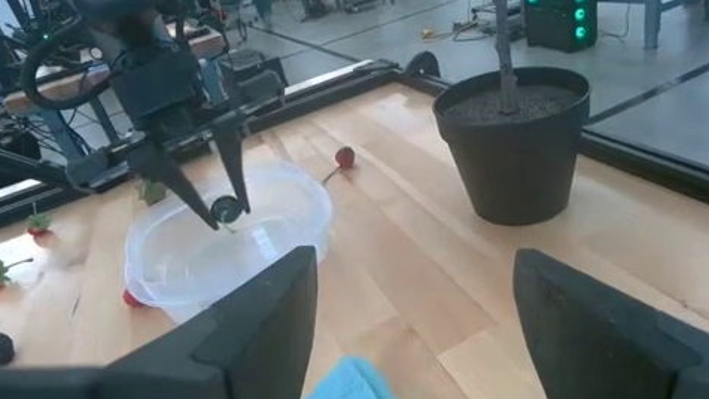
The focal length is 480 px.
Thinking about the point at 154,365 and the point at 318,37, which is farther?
the point at 318,37

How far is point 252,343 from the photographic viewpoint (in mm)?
64

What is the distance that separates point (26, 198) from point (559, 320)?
778mm

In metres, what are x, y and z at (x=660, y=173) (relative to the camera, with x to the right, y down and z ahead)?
(0.243, -0.021, 0.371)

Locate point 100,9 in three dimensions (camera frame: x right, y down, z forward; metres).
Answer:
(-0.174, -0.131, 0.339)

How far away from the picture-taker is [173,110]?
0.38 m

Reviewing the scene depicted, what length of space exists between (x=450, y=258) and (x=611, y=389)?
0.30 metres

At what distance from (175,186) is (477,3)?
14.371 ft

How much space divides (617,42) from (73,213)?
3390mm

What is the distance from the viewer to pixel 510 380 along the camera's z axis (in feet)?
0.84

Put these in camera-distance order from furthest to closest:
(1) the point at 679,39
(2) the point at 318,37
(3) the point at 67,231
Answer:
(2) the point at 318,37
(1) the point at 679,39
(3) the point at 67,231

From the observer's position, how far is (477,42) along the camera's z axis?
357.2cm

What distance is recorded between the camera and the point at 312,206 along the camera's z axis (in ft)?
1.46

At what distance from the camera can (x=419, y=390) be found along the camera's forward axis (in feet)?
0.88

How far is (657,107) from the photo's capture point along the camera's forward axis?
219.6cm

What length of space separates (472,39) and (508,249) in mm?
3632

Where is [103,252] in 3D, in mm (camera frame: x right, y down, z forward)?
(-268, 57, 530)

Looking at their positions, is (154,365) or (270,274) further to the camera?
(270,274)

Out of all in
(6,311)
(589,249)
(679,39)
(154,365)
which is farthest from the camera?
(679,39)

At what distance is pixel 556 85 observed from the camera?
375mm

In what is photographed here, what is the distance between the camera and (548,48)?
128.94 inches

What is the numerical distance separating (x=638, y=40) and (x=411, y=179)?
3.23 meters

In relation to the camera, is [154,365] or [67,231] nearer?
[154,365]
